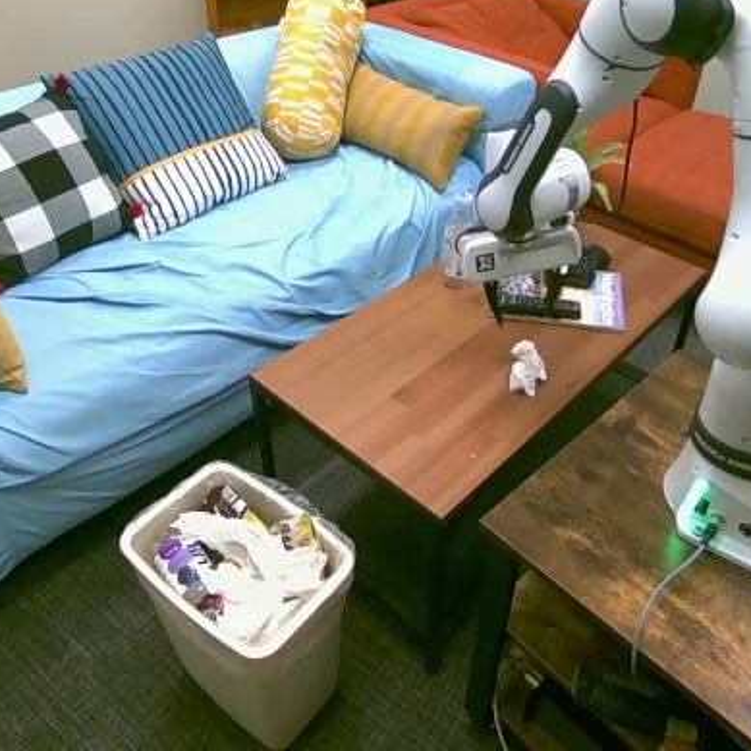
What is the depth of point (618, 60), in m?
0.885
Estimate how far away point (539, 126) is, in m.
0.966
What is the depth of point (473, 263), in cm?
124.6
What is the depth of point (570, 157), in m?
1.108
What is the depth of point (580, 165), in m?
1.104
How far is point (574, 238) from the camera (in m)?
1.245
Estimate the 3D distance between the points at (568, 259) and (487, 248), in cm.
14.2
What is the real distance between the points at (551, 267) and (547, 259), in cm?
1.7
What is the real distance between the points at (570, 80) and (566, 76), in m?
0.008
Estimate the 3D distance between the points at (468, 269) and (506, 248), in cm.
7.1
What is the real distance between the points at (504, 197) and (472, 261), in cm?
21.5
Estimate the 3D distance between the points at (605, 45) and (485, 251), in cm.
43.4
